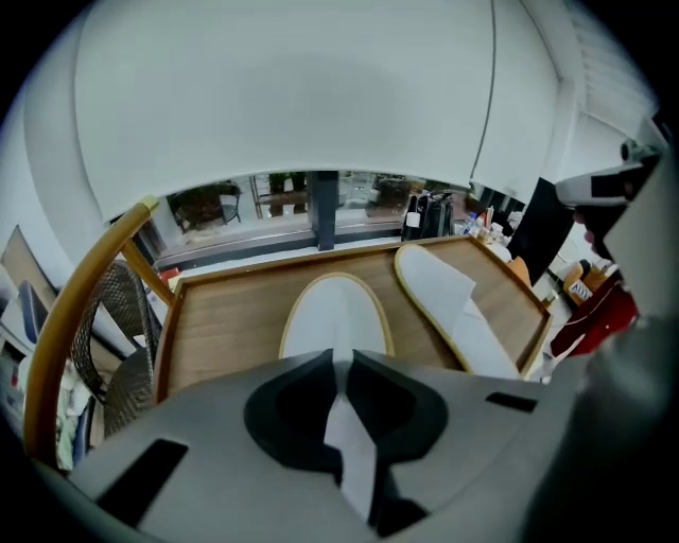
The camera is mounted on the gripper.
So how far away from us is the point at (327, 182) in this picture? 55.6 centimetres.
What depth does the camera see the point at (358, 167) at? 51.0 centimetres.
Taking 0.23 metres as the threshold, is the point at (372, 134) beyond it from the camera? Yes.
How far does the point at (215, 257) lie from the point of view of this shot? 63.5 centimetres.
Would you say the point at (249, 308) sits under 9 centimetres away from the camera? No.
